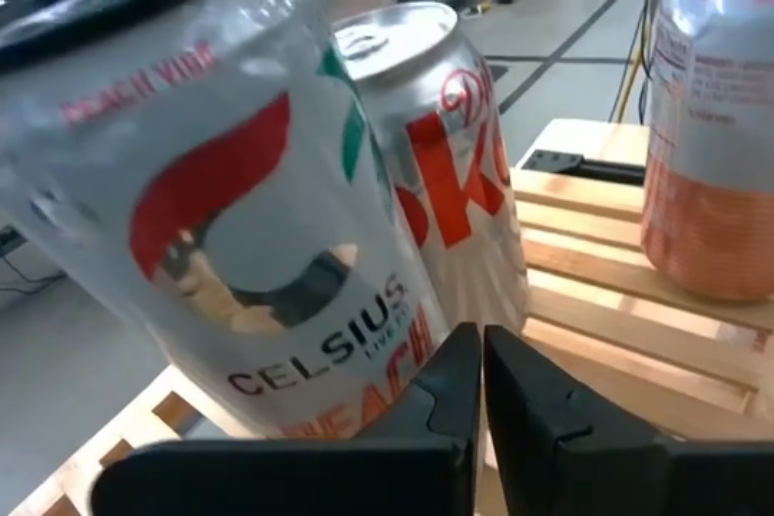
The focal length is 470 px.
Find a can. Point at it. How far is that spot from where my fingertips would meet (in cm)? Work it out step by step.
Where the fingertips would meet: at (481, 343), depth ≈ 11.0 cm
Can: at (181, 166), depth ≈ 7.2 cm
Ahead = object depth − fingertip depth = 7.2 − 11.0 = -3.8 cm
Right of the fingertips ≈ -5.0 cm
Down from the fingertips ≈ -3.4 cm
Distance = √(ahead² + right² + down²) = √((-3.8)² + (-5.0)² + (-3.4)²) = 7.1 cm
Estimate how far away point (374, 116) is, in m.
0.113
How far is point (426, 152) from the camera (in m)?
0.118
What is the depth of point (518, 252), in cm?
16.8
